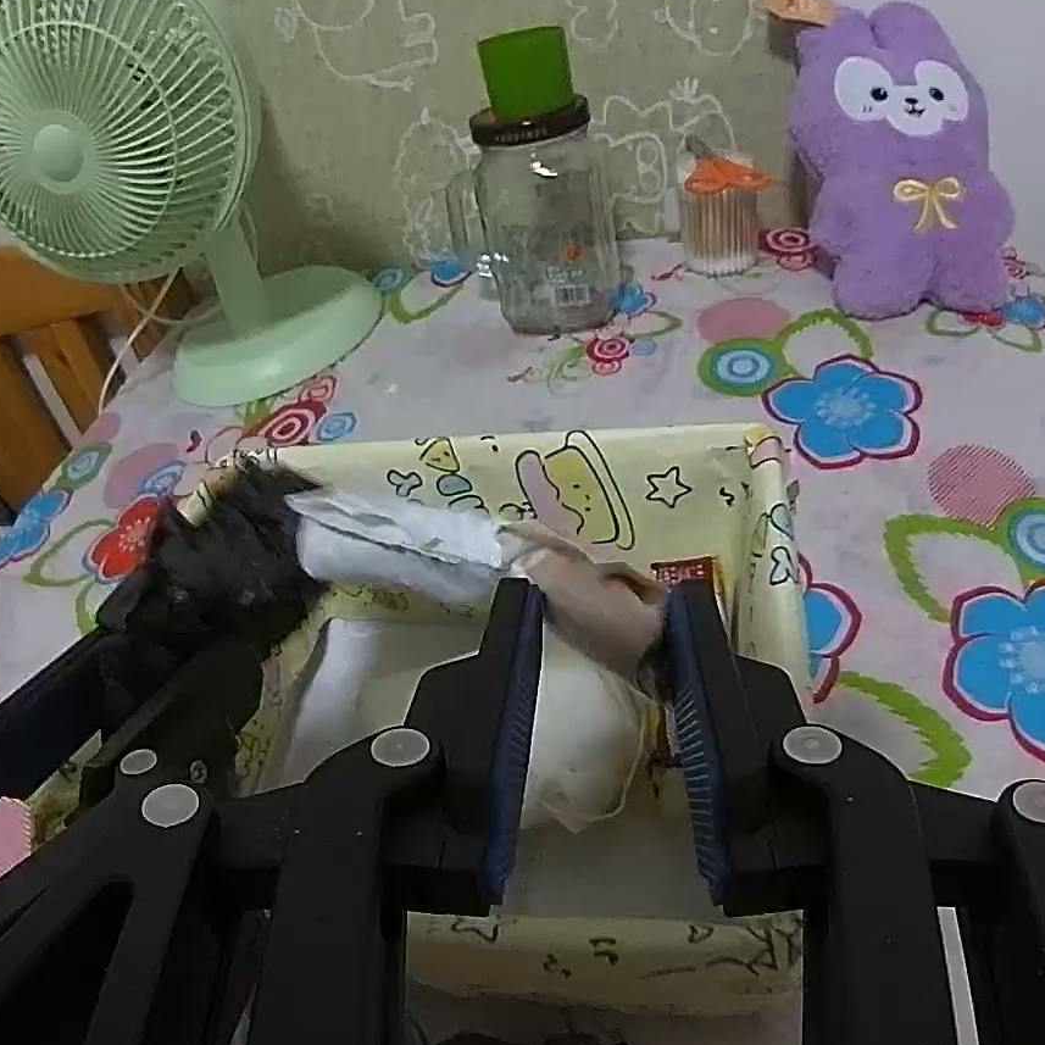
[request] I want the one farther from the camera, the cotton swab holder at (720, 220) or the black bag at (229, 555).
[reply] cotton swab holder
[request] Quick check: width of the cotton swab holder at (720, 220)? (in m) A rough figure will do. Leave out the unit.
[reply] 0.05
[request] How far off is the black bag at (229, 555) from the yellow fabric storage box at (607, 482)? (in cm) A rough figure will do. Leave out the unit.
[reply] 12
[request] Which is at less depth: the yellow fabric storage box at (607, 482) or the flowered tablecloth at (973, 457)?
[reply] yellow fabric storage box
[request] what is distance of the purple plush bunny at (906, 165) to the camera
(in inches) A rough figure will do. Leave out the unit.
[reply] 16
